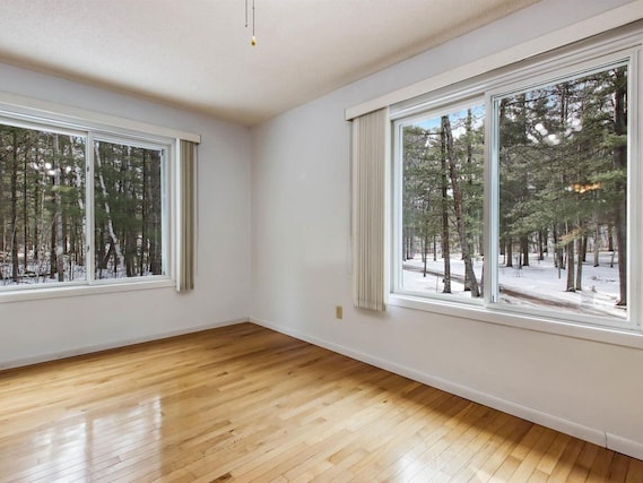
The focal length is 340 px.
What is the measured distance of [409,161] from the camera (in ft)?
10.2

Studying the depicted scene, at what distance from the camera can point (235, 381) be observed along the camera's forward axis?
2.77 m

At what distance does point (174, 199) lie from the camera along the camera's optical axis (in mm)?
3999

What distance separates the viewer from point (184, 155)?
399 centimetres

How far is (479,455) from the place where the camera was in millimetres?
1909

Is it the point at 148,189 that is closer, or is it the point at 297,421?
the point at 297,421

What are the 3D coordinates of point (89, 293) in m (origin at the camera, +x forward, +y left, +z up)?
(3.37, 2.38, -0.53)

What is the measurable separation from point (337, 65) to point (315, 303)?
2.39 meters

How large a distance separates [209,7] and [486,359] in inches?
120

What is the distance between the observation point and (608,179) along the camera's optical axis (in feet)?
6.94

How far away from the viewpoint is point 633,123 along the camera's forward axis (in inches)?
78.2

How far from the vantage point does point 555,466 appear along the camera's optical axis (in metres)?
1.84

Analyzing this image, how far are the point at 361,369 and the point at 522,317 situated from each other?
1412 millimetres

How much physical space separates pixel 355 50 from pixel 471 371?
8.71 ft

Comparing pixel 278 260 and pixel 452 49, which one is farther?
pixel 278 260

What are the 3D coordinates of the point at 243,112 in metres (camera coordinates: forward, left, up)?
(4.14, 0.97, 1.58)

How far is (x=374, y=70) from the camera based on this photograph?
10.3 ft

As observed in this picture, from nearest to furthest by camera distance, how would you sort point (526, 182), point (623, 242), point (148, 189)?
point (623, 242), point (526, 182), point (148, 189)

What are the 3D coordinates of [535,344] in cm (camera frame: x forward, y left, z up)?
(227, -137, -67)

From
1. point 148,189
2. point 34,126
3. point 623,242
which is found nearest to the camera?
point 623,242

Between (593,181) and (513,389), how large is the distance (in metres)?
1.43

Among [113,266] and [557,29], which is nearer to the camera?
[557,29]

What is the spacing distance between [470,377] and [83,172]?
4.06 meters
